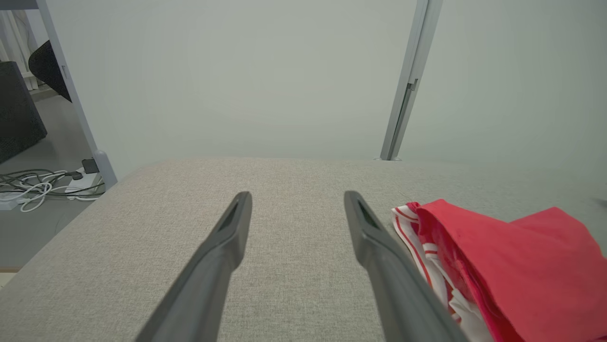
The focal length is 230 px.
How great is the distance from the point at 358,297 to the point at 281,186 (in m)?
0.212

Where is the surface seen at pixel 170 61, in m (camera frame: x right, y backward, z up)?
(-0.380, -0.646, 0.339)

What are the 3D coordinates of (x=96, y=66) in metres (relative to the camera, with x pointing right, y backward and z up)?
(-0.601, -0.640, 0.329)

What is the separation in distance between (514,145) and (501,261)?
88.4 centimetres

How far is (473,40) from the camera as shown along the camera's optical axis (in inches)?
25.56

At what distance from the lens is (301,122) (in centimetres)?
75.4

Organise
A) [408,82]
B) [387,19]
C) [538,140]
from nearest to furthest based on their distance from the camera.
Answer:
[387,19]
[408,82]
[538,140]

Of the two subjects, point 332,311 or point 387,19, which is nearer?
point 332,311

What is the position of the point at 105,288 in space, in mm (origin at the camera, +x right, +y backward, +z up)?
(-197, -220, -108)

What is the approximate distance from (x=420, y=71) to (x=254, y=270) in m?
0.739

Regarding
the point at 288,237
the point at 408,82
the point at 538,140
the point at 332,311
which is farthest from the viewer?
the point at 538,140

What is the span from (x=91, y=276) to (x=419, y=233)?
1.185 ft

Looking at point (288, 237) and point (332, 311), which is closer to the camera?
point (332, 311)

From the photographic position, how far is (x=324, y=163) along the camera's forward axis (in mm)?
471

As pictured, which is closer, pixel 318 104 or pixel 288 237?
pixel 288 237

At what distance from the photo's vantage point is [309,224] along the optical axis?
306 mm

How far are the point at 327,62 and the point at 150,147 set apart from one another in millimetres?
649

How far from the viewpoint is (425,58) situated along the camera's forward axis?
674mm

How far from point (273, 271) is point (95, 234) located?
0.797 ft

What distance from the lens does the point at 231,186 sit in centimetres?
38.1

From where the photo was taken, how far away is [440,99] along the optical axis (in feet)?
2.417

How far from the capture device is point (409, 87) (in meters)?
0.719

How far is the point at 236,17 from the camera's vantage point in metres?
0.603
